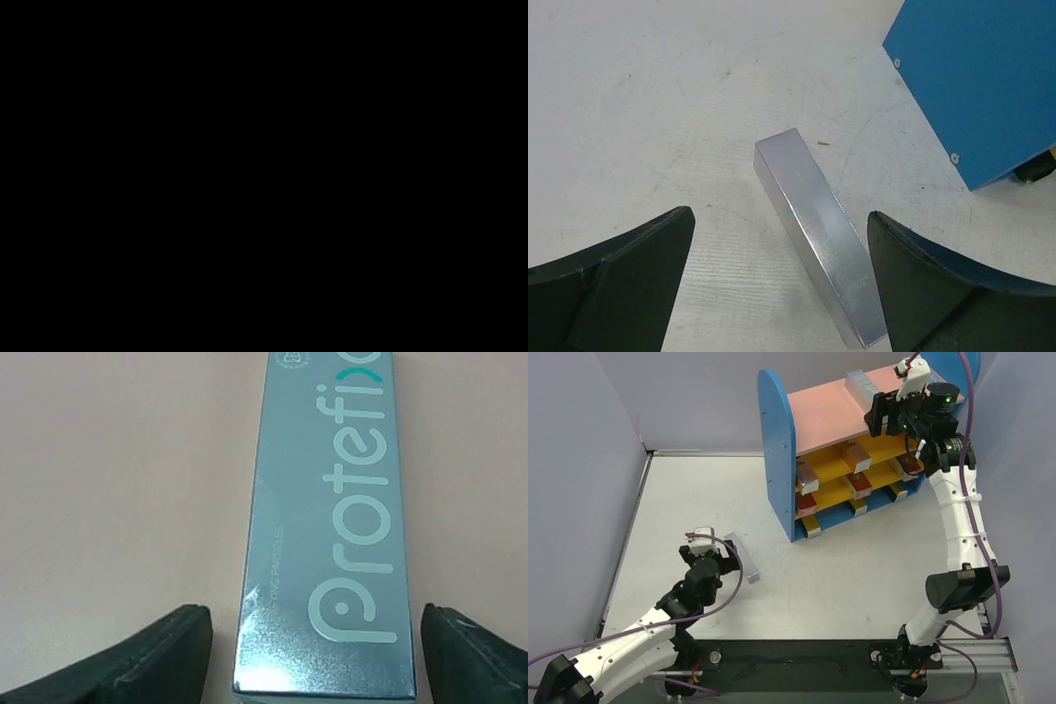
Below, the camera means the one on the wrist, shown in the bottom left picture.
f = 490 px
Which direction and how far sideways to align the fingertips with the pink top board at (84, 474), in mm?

left by 86

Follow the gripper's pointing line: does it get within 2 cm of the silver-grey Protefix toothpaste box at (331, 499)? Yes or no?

no

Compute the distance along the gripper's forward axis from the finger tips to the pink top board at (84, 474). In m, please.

0.060

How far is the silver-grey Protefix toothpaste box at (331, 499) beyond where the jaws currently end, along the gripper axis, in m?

0.015

